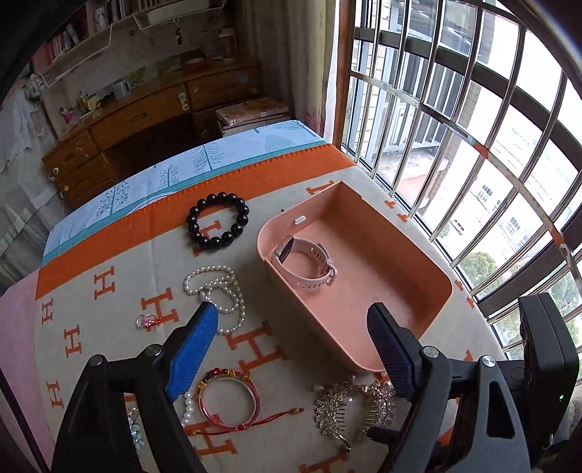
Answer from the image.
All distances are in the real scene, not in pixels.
[INFO] straight-line distance pixel (299, 184) to pixel (323, 420): 29.9 centimetres
[INFO] pixel (187, 304) distance from viewpoint: 22.2 centimetres
[INFO] further back: pixel (231, 293) or pixel (323, 420): Pixel (231, 293)
[INFO] pixel (236, 67) depth: 72.4 centimetres
